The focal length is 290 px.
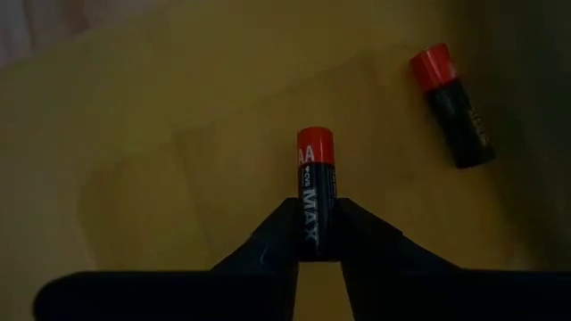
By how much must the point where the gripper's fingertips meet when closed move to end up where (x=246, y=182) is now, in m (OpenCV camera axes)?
(-0.028, -0.010, 0.012)

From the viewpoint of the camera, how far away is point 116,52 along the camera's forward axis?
0.12m

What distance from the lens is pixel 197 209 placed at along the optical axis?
0.12 metres

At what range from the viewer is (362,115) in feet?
0.40

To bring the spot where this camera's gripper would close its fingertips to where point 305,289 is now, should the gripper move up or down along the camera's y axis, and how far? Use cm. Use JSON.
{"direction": "down", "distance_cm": 3.4}

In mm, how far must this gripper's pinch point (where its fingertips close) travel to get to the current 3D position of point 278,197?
18

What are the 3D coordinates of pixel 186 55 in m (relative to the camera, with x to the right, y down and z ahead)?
(-0.044, -0.046, 0.125)

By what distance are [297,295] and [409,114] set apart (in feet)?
0.29

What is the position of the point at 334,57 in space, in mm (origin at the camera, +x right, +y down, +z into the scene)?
(20, -45, 123)

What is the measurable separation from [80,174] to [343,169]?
0.366ft

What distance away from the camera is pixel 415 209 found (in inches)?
4.69

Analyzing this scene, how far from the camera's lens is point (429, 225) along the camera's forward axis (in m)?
0.12

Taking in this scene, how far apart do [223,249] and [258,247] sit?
0.06 meters

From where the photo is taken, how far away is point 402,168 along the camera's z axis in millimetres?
120

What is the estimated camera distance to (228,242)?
120 millimetres

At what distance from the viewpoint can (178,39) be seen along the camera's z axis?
12.5 centimetres

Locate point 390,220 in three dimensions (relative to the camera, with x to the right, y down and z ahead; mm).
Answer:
(42, 24, 119)

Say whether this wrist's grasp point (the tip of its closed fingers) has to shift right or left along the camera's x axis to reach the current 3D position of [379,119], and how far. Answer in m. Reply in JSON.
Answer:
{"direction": "right", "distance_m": 0.028}

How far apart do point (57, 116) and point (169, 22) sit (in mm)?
63

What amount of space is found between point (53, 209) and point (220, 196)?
0.07 m

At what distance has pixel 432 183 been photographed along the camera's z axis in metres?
0.12

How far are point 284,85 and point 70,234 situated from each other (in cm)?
11.1
